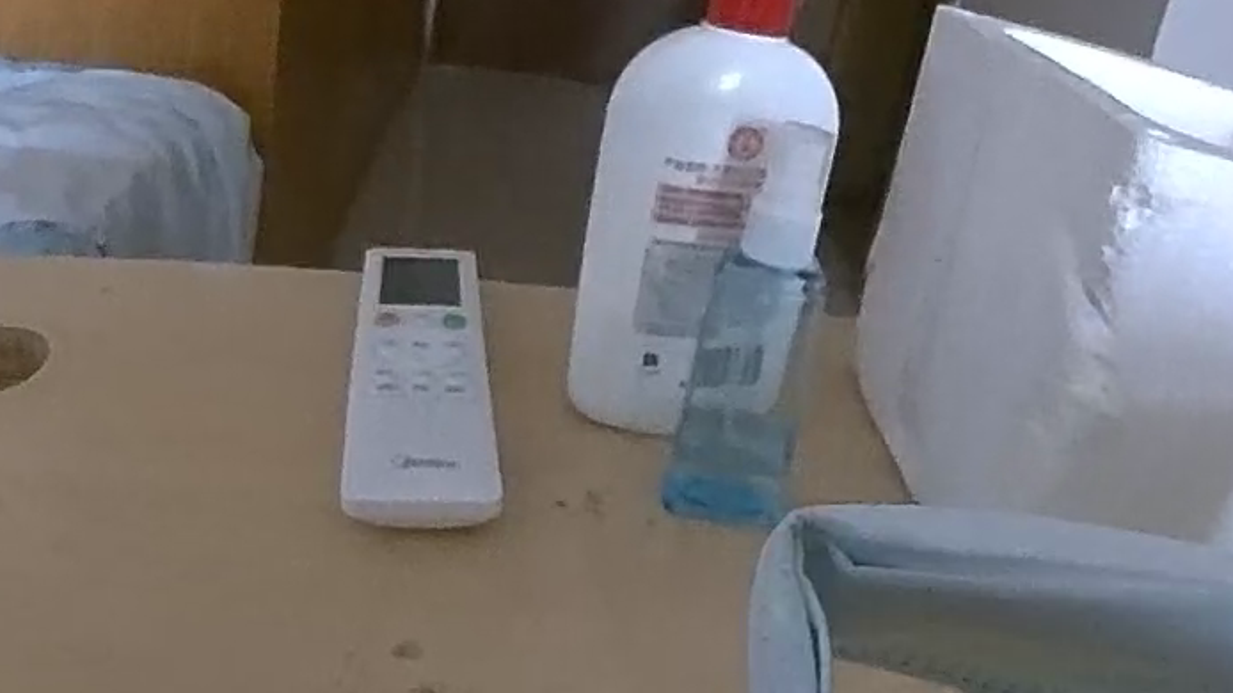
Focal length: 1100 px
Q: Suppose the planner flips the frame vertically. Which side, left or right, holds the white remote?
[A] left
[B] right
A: [A] left
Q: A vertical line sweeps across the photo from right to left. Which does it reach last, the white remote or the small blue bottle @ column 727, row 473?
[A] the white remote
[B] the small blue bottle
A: [A] the white remote
